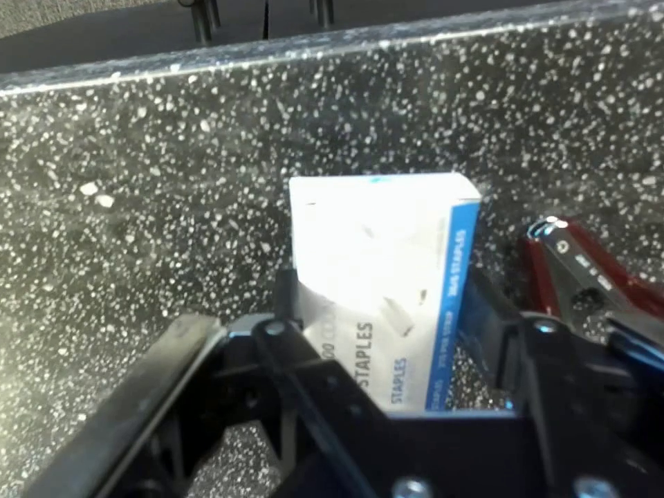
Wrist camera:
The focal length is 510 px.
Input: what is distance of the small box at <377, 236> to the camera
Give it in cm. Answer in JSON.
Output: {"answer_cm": 15}
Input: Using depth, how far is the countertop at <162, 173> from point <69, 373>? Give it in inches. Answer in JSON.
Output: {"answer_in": 4}
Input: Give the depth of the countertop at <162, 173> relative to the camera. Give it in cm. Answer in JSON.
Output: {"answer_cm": 19}
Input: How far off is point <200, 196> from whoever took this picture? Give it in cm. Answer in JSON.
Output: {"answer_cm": 19}
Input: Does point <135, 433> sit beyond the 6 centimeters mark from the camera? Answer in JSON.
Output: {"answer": true}
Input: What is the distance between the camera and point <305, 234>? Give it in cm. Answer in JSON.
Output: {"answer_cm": 15}
